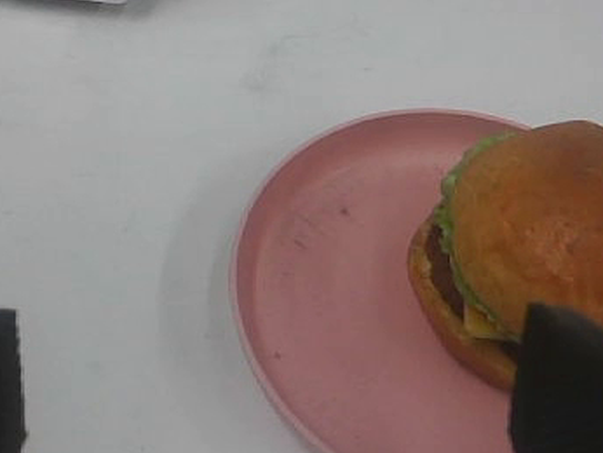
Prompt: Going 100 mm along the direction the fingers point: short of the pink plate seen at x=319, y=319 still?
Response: Yes.

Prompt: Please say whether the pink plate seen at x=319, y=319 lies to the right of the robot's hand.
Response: Yes.

